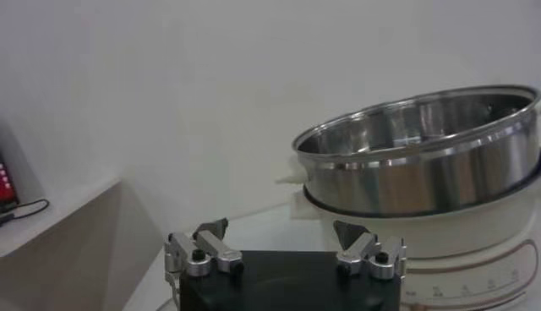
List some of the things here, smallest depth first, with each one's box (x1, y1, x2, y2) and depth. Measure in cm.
- stainless steel pot: [292, 85, 539, 217]; 25.3 cm
- white electric cooker: [292, 178, 541, 311]; 29.2 cm
- black electronic device: [0, 156, 19, 213]; 67.3 cm

